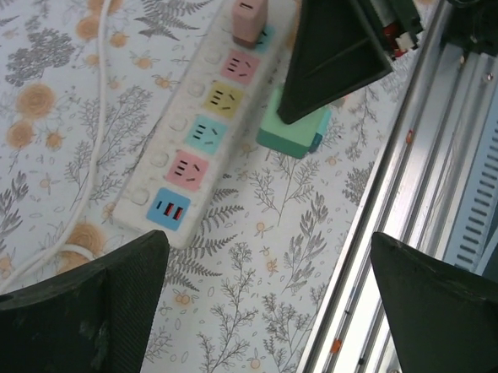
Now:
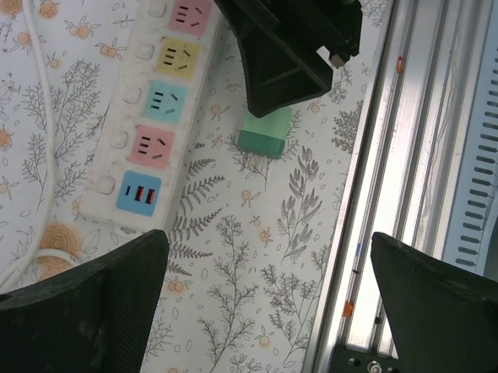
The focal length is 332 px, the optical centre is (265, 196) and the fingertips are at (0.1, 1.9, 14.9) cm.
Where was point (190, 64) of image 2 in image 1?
[233, 107]
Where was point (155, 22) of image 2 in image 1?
[210, 67]
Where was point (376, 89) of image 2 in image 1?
[386, 154]
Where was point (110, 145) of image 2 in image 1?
[151, 163]
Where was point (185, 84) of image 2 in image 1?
[225, 123]
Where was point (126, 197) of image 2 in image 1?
[156, 210]
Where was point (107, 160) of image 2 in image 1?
[146, 175]
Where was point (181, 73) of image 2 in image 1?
[224, 113]
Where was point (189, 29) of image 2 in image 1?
[237, 78]
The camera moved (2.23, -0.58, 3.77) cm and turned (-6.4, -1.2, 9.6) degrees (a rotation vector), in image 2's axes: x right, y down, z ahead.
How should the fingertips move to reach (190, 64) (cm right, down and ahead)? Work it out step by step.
Same point in image 1: (233, 107)
Lens distortion: small
Without the rotation = (233, 107) rotated by (6.4, 1.2, -9.6) degrees = (221, 73)
Shift in x = 221 - 190 = 31 px
Pixels from centre = 221 - 265 = -44 px
Depth = (focal length × move right - pixels from centre × move ahead) / shift = (332 × 2.23 - (-44) × 3.77) / 31 = (740.36 - (-165.88)) / 31 = 906.24 / 31 = 29.2 cm
Right of the camera = (x - centre x) × depth / focal length = (190 - 265) × 29.2 / 332 = -6.6 cm
Down from the camera = (y - centre y) × depth / focal length = (64 - 196) × 29.2 / 332 = -11.6 cm
Offset = (right, down, depth) - fingertips = (-6.6, -11.6, 29.2) - (0.1, 1.9, 14.9) = (-6.7, -13.5, 14.3) cm
Between the fingers? no
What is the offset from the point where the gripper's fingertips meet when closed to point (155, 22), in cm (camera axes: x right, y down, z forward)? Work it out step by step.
Same point in image 1: (210, 67)
Lens distortion: small
Without the rotation = (210, 67) rotated by (6.4, 1.2, -9.6) degrees = (190, 34)
Shift in x = 190 - 155 = 35 px
Pixels from centre = 190 - 265 = -75 px
Depth = (focal length × move right - pixels from centre × move ahead) / shift = (332 × 2.23 - (-75) × 3.77) / 35 = (740.36 - (-282.75)) / 35 = 1023.11 / 35 = 29.2 cm
Right of the camera ≈ -9.7 cm
Down from the camera ≈ -15.6 cm
Offset = (right, down, depth) - fingertips = (-9.7, -15.6, 29.2) - (0.1, 1.9, 14.9) = (-9.8, -17.5, 14.3) cm
Between the fingers? no
